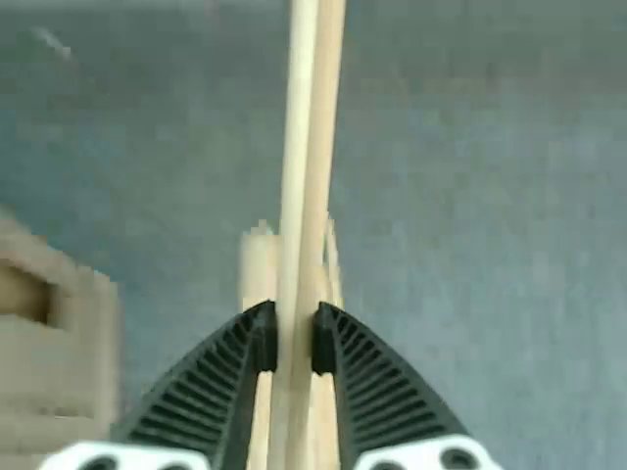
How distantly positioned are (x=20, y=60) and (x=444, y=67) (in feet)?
0.995

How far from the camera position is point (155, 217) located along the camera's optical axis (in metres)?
0.285

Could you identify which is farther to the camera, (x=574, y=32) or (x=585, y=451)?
(x=574, y=32)

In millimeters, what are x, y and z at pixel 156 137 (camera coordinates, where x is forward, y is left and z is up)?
(300, 114, 66)

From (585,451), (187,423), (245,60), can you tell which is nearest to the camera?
(187,423)

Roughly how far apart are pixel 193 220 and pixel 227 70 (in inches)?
4.49

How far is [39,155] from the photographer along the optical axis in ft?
0.957

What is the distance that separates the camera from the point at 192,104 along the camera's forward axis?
0.308 metres

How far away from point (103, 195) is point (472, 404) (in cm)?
26.4

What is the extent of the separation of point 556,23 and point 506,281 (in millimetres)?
216

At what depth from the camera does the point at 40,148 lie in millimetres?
293

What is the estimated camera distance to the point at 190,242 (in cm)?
28.2

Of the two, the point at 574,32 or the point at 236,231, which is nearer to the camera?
the point at 236,231

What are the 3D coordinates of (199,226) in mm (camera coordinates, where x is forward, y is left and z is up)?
(285, 81, 6)

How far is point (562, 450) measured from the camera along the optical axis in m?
0.256

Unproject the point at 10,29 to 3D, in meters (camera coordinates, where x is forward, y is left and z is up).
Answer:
(0.314, 0.226, 0.148)

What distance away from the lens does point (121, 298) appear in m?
0.270

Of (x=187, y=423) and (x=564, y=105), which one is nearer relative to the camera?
(x=187, y=423)

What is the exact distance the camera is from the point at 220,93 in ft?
1.023

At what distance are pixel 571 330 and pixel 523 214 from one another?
0.261 feet

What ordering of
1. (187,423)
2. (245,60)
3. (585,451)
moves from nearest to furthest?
1. (187,423)
2. (585,451)
3. (245,60)

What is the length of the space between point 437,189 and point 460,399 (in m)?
0.135

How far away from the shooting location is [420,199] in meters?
0.301
